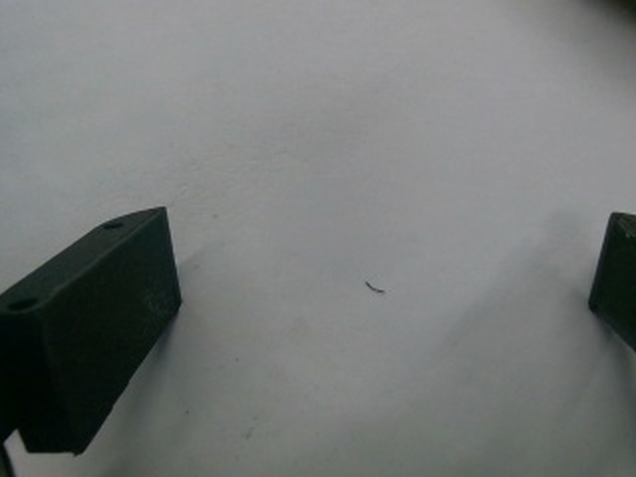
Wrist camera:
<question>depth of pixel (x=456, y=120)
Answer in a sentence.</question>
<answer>I'd estimate 11.7 centimeters.</answer>
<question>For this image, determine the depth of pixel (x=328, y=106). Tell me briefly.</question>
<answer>About 12.1 centimeters.</answer>
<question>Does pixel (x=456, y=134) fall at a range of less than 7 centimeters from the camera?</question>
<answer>No.</answer>
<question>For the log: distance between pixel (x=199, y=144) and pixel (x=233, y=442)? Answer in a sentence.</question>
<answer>That's roughly 7.4 centimeters.</answer>
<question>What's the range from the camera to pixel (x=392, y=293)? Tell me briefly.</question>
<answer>About 9.6 centimeters.</answer>
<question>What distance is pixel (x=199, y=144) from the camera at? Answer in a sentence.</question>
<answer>That's 11.8 centimeters.</answer>
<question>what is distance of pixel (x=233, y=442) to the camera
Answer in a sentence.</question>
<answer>Pixel (x=233, y=442) sits about 8.5 centimeters away.</answer>
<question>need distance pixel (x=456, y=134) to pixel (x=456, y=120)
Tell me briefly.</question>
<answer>Approximately 0.5 centimeters.</answer>
